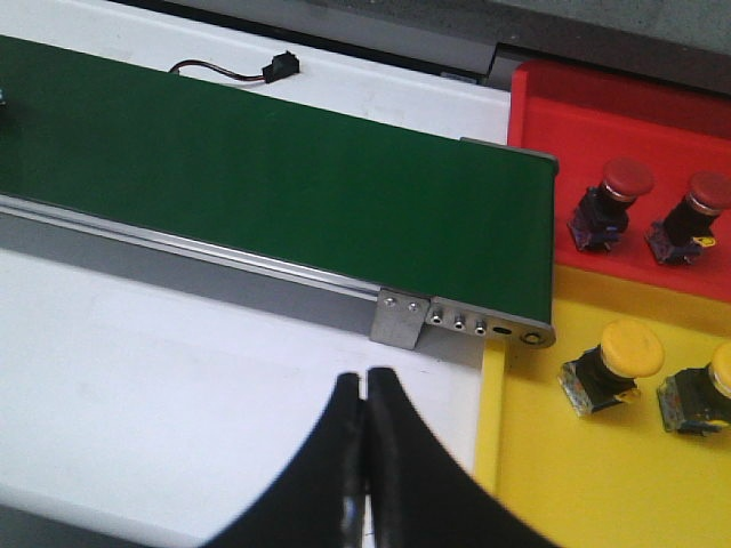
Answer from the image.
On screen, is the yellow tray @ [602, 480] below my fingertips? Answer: Yes.
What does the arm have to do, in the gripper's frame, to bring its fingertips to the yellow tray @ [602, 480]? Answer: 5.9 inches right, 7.4 inches down and 7.6 inches forward to reach the yellow tray.
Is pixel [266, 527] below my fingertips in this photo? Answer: Yes.
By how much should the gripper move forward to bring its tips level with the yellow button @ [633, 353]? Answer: 7.8 inches or so.
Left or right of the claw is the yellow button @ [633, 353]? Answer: Confirmed: right.
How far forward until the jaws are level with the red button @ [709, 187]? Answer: 12.4 inches along the approach axis.
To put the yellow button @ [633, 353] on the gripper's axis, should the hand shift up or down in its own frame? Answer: For pointing at the yellow button @ [633, 353], the required vertical shift in gripper coordinates is down.
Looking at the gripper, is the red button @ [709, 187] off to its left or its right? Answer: I'm going with right.
